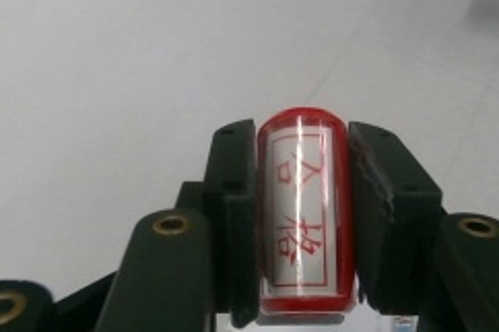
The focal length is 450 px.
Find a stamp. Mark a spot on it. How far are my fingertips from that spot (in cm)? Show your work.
Where the fingertips would meet: at (290, 182), depth ≈ 10.8 cm
Stamp: at (304, 211), depth ≈ 10.1 cm
Forward = object depth - fingertip depth = 10.1 - 10.8 = -0.7 cm
Right of the fingertips ≈ 0.3 cm
Down from the fingertips ≈ 0.7 cm
Straight-line distance = √(forward² + right² + down²) = √((-0.7)² + 0.3² + 0.7²) = 1.0 cm
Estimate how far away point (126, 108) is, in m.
0.268
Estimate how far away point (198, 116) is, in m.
0.266
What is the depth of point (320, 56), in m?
0.293
